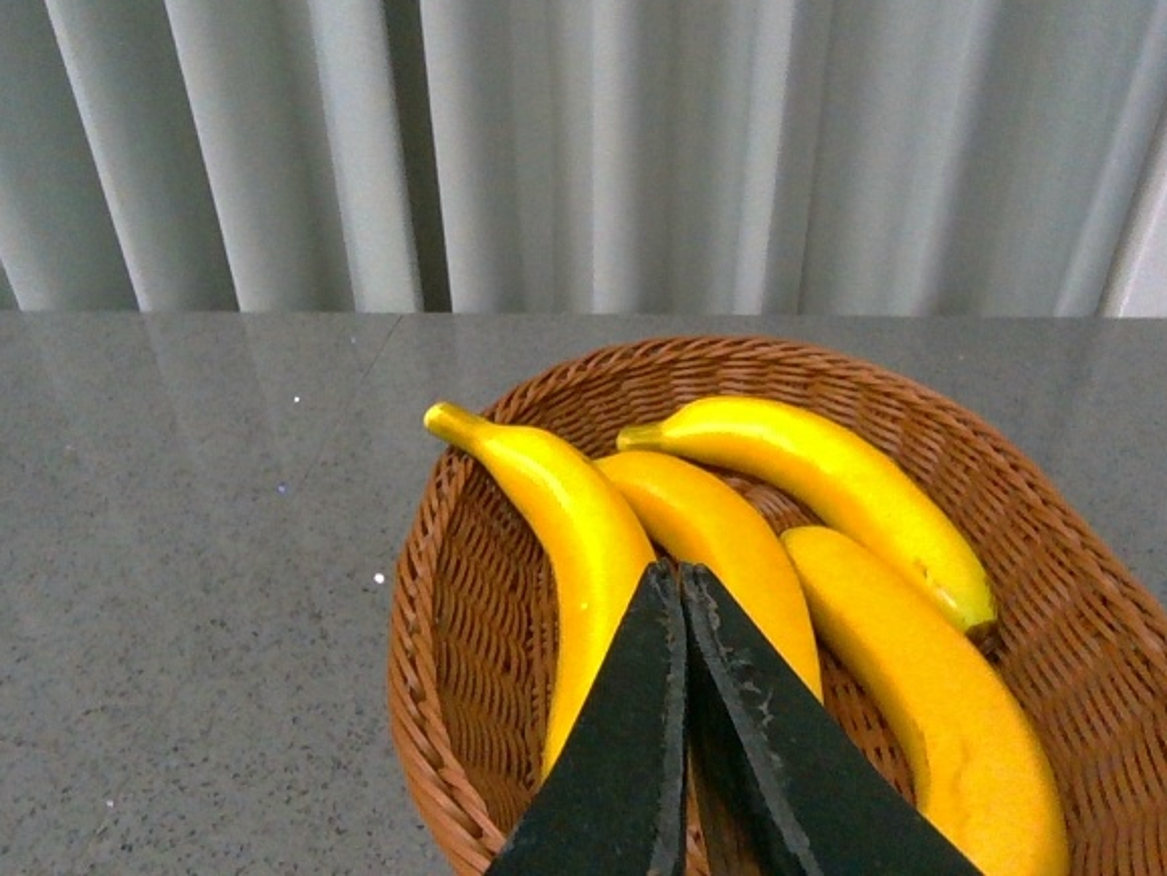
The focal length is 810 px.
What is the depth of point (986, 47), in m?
0.545
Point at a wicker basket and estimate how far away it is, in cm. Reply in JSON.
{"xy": [1121, 703], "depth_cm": 25.7}
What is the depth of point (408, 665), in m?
0.251
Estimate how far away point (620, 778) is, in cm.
6.5
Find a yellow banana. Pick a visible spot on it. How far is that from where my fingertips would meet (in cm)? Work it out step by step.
Where the fingertips would meet: pixel (646, 581), depth ≈ 10.0 cm
Yellow banana: pixel (982, 774), depth ≈ 23.1 cm
Ahead = object depth − fingertip depth = 23.1 − 10.0 = 13.1 cm
Right of the fingertips ≈ 10.8 cm
Down from the fingertips ≈ 8.6 cm
Distance = √(ahead² + right² + down²) = √(13.1² + 10.8² + 8.6²) = 19.0 cm
